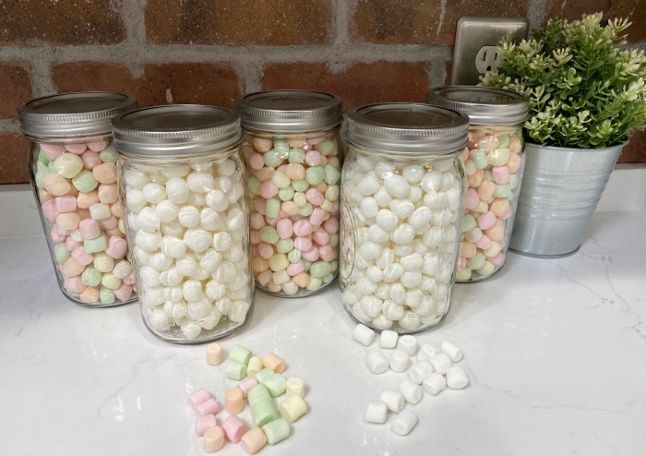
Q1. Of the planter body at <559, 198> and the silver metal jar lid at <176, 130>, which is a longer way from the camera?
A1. The planter body.

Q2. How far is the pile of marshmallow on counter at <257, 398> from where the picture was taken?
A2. 54.9 cm.

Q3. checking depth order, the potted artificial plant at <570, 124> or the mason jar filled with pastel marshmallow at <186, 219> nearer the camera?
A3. The mason jar filled with pastel marshmallow.

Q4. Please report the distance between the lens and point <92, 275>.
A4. 63.9 cm.

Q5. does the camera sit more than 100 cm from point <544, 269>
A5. No.

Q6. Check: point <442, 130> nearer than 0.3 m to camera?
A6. No.

